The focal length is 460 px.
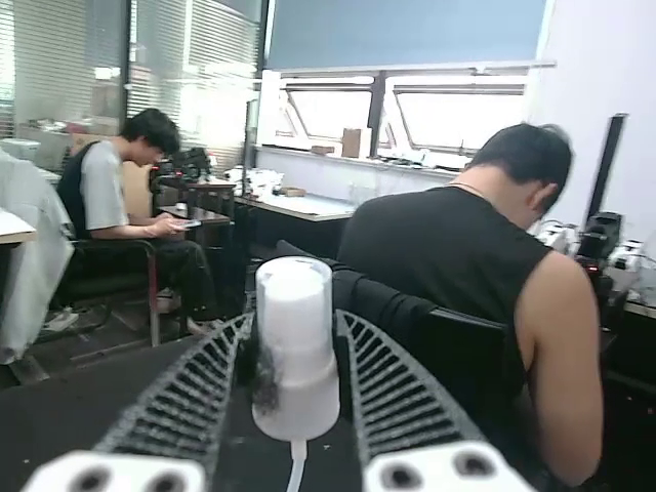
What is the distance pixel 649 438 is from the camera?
1.198 metres

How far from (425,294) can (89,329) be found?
186.6 centimetres

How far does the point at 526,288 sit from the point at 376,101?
1685mm

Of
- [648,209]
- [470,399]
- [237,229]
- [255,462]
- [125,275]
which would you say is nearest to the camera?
[255,462]

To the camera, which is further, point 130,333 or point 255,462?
point 130,333

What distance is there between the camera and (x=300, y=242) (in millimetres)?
2134

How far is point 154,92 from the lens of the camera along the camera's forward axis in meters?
2.603

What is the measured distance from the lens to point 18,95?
2287 millimetres

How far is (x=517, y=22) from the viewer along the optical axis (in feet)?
5.618

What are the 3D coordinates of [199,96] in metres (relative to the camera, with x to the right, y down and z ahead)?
(-0.715, -0.832, 2.708)

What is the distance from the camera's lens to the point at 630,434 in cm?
121.9

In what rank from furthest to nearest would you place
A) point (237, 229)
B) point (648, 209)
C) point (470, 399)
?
point (237, 229) → point (648, 209) → point (470, 399)

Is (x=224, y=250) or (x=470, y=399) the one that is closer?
(x=470, y=399)

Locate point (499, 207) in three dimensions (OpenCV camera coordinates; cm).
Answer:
(30.8, -5.7, 81.1)

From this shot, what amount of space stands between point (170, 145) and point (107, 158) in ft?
0.975

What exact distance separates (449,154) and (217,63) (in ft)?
4.914

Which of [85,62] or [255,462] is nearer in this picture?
[255,462]

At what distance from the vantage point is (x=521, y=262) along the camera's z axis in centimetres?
69.2

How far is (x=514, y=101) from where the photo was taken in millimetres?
1786

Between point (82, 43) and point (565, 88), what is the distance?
89.66 inches

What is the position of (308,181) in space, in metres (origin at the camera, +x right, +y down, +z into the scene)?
(-0.080, -0.320, 2.547)

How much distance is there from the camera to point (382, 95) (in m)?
2.171

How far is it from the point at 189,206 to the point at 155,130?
36.8 cm
